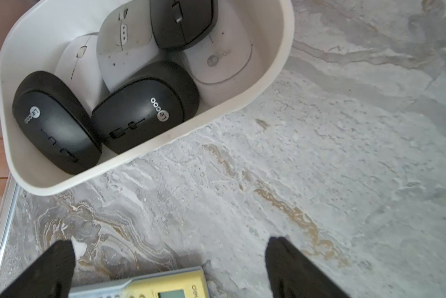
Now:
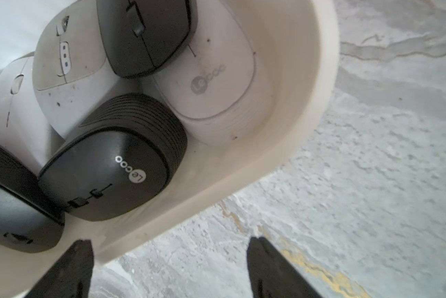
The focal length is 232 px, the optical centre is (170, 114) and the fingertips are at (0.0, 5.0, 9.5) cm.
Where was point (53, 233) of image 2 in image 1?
[92, 158]
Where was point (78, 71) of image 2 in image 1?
[131, 44]
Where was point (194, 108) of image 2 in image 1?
[206, 76]
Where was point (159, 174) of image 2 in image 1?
[177, 116]
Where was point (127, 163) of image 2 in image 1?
[157, 104]
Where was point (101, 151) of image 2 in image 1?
[142, 93]
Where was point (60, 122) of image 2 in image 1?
[111, 78]
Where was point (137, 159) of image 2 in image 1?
[165, 102]
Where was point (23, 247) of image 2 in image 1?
[68, 166]
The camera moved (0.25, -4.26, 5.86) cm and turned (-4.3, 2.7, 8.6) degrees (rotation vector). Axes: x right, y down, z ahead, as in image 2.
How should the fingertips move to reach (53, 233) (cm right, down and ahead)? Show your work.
Same point in image 1: (92, 158)
Lens distortion: small
With the camera's turn undone = (92, 158) rotated by (4.3, -2.7, -8.6) degrees = (87, 153)
Disparity in y = 153 - 233 = -80 px
Pixels from centre = 153 - 114 = 39 px
Depth = (focal length × move down - pixels from centre × move ahead) / disparity = (232 × (-4.26) - 39 × 5.86) / (-80) = (-988.32 - 228.54) / (-80) = -1216.86 / (-80) = 15.2 cm
Right of the camera ≈ -7.6 cm
Down from the camera ≈ 7.3 cm
From the fingertips = (right, down, depth) - fingertips = (-7.6, 7.3, 15.2) - (0.0, 5.0, 9.5) = (-7.6, 2.3, 5.7) cm
Between the fingers? no
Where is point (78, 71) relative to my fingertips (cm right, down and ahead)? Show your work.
Same point in image 1: (131, 44)
Lens distortion: small, but non-square pixels can throw off triangulation
Estimated depth ≈ 14.3 cm
Right of the camera ≈ -5.6 cm
Down from the camera ≈ -2.4 cm
From the fingertips = (right, down, depth) - fingertips = (-5.6, -2.4, 14.3) - (0.0, 5.0, 9.5) = (-5.6, -7.4, 4.8) cm
Between the fingers? no
